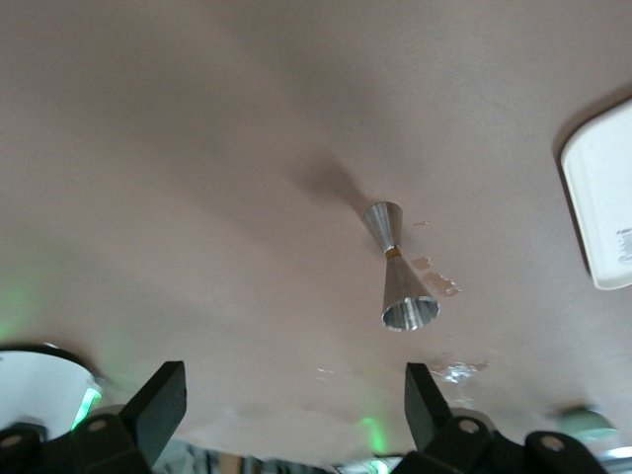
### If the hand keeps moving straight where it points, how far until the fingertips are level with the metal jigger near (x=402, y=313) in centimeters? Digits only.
15.3

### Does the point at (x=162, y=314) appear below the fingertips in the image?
no

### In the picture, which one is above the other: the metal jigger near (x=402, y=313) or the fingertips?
the metal jigger near (x=402, y=313)

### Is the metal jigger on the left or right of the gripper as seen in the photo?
right

